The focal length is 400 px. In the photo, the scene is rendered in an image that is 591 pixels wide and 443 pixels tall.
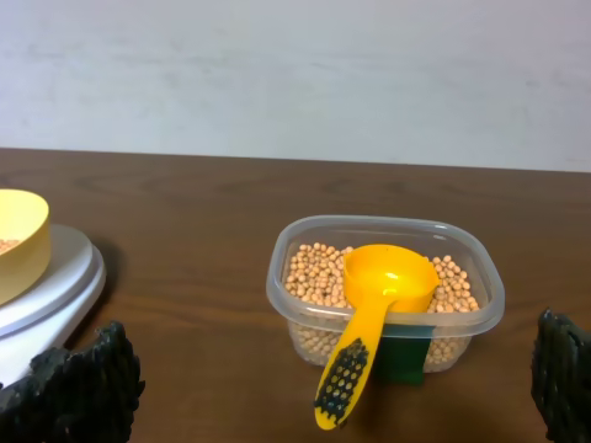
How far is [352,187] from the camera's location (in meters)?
0.545

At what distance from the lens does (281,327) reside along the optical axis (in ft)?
1.079

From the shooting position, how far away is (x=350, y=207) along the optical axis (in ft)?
1.636

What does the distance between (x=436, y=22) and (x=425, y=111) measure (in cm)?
11.7

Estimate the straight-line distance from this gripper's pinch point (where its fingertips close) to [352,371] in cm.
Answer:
11.2

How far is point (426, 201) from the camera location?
51.2cm

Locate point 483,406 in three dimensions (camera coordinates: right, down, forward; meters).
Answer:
(0.129, 0.127, 0.263)

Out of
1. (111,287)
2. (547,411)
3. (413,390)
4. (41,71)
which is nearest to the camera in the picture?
(547,411)

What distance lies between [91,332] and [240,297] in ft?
0.390

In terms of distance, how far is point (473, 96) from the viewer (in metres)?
0.550

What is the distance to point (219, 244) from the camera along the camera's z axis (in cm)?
43.1

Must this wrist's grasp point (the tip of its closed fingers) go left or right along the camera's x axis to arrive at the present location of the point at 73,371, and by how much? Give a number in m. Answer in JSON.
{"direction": "left", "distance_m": 0.051}

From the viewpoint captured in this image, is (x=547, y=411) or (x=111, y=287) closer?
(x=547, y=411)

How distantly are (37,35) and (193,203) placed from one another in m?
0.322

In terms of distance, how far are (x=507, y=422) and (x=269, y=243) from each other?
26.9 centimetres

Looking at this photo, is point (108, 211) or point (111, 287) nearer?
point (111, 287)

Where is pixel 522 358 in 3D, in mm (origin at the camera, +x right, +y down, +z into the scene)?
(176, 106, 295)

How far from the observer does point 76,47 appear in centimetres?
56.2

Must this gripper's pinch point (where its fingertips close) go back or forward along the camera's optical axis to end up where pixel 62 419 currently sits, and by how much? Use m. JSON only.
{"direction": "back", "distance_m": 0.018}

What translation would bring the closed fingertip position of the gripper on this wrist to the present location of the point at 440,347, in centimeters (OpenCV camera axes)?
(8.8, 4.8, 16.0)

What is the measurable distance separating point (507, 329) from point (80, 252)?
369 millimetres

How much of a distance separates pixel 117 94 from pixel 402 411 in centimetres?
55.8

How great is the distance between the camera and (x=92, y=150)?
2.111 feet

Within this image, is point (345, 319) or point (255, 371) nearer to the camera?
point (345, 319)

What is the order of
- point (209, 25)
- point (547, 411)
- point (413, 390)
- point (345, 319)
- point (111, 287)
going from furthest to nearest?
1. point (209, 25)
2. point (111, 287)
3. point (413, 390)
4. point (345, 319)
5. point (547, 411)

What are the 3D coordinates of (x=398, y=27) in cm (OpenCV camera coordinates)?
(13.6, -25.5, 51.3)

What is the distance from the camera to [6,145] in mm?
653
